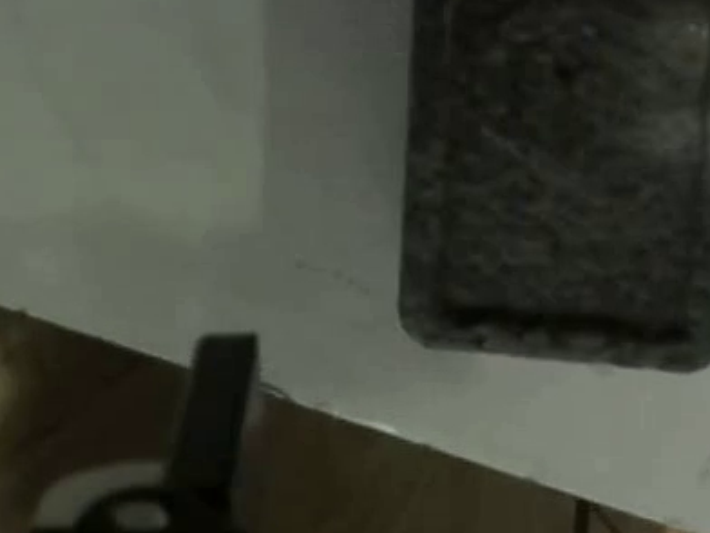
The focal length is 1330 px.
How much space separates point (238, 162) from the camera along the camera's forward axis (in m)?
0.23

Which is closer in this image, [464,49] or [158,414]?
[464,49]

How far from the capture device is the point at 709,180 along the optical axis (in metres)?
0.20

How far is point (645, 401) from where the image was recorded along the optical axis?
0.23 m

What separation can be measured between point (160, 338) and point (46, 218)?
30mm

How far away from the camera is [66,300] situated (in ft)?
0.81

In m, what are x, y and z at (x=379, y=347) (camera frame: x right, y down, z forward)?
(0.004, 0.014, 0.236)

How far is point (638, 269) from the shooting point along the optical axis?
20.2 centimetres

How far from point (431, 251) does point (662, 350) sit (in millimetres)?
38

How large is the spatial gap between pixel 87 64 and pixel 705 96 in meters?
0.11

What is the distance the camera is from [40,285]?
0.25 meters

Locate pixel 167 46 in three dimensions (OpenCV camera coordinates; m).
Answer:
(-0.033, -0.038, 0.231)

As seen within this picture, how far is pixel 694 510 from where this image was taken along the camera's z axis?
23.1 centimetres

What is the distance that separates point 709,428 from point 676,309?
0.115 feet

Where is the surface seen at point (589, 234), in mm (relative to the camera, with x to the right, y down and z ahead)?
(36, -5, 203)

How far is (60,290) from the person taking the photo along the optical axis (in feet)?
0.81

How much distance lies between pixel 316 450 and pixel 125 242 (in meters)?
0.62

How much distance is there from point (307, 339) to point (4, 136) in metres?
0.07

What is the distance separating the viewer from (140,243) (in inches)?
9.51

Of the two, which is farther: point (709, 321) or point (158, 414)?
point (158, 414)
